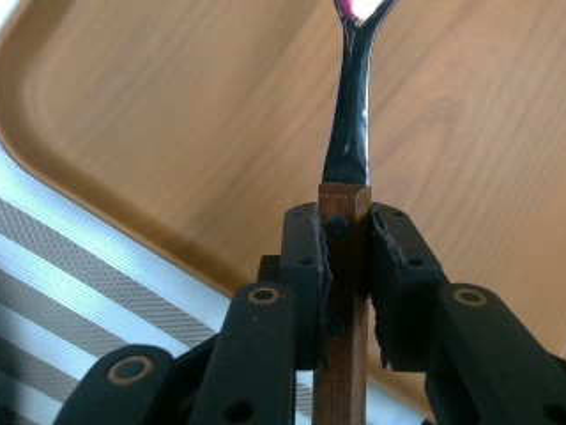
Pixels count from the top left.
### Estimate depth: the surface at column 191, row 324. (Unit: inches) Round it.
6 in

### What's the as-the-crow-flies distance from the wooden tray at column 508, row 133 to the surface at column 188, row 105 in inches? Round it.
5 in

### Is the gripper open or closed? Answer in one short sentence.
The gripper is closed around the handle of a utensil.

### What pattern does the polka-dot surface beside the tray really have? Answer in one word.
Striped

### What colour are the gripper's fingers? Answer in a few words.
Black

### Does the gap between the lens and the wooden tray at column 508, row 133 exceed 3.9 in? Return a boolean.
true

